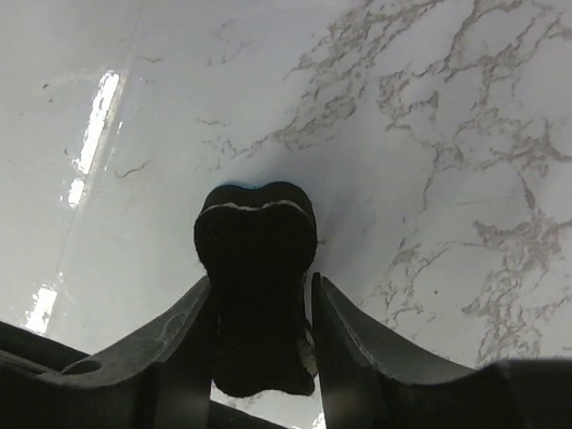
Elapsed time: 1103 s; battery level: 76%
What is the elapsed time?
The elapsed time is 1103 s.

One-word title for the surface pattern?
Marble

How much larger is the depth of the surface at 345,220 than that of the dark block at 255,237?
Relative to the dark block at 255,237, the surface at 345,220 is further back by 2.1cm.

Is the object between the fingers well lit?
No, it is so dark that almost no surface detail shows.

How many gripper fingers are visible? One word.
Two

